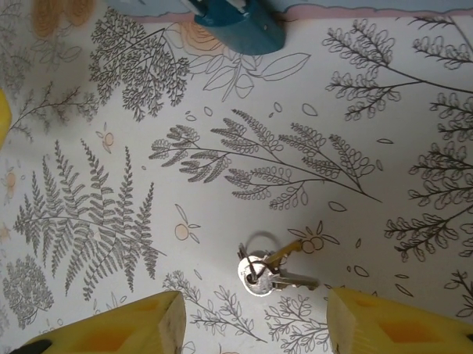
[request] Compute the x-y correction (gripper frame, no approach) needed to point the gripper at the padlock.
[reply] 0.5 cm left; 7.7 cm up
[request] From where this photo was taken, how far away is the padlock?
[reply] about 10.2 cm
